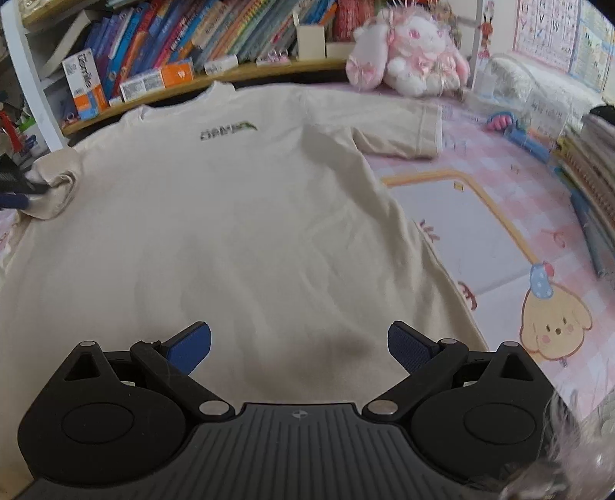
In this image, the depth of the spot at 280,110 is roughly 37.8 centimeters.
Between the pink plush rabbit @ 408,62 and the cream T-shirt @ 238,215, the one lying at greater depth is the pink plush rabbit.
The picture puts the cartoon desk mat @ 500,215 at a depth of 22.8 centimeters.
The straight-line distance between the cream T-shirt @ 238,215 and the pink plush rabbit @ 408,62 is 39.1 centimeters.
